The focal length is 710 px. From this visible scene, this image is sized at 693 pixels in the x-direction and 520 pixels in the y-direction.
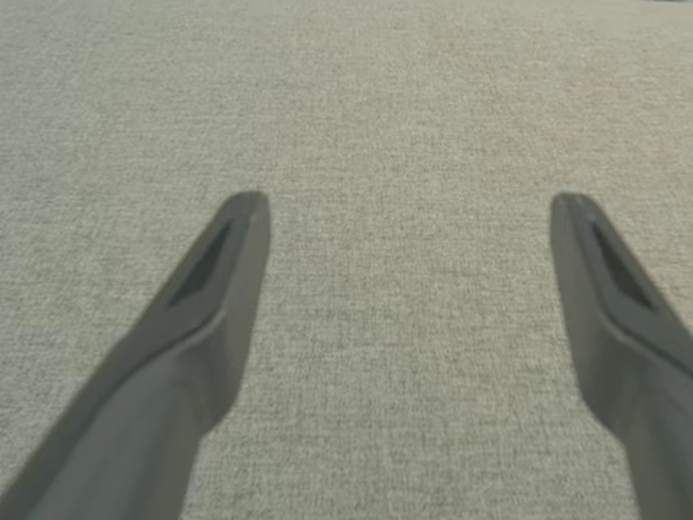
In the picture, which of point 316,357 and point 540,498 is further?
point 316,357

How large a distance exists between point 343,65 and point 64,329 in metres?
0.181

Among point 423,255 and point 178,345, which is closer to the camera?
point 178,345

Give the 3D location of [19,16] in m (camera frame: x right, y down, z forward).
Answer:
(-0.184, -0.138, 0.395)

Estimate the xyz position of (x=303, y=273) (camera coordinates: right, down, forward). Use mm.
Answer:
(-13, 4, 235)

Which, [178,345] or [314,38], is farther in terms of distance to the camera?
[314,38]

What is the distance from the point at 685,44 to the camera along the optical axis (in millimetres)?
359

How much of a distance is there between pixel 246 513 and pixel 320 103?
180 mm

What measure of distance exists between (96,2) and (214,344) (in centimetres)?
38.7

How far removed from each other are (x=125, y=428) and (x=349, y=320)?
15.0 centimetres

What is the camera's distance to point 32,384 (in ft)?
0.686

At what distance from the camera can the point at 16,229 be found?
0.832ft

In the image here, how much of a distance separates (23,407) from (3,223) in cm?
8.2

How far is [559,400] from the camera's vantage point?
7.92 inches

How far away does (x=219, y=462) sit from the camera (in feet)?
0.630

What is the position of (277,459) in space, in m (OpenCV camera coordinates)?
(-0.017, 0.051, 0.192)

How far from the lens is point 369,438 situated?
19.6 centimetres

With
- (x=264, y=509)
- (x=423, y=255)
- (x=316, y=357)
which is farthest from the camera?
(x=423, y=255)

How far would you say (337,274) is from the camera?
0.234 m

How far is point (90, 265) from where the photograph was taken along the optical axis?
9.44 inches

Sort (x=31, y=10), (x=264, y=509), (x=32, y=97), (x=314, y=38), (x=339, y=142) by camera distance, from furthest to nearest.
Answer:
(x=31, y=10) > (x=314, y=38) > (x=32, y=97) > (x=339, y=142) > (x=264, y=509)

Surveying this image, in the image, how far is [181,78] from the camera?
32.7 centimetres

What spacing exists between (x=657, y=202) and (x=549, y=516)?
13.3 cm
